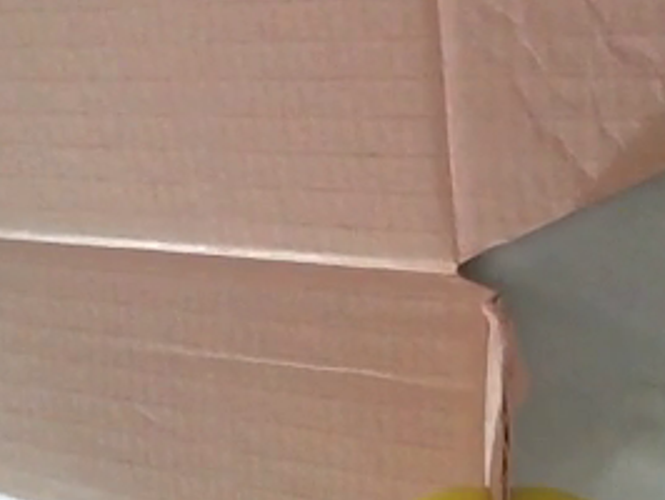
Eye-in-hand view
point x=21, y=331 camera depth = 15 centimetres
direct distance point x=133, y=41–point x=38, y=398 = 6 centimetres
sensor-to-point x=38, y=398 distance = 15 centimetres
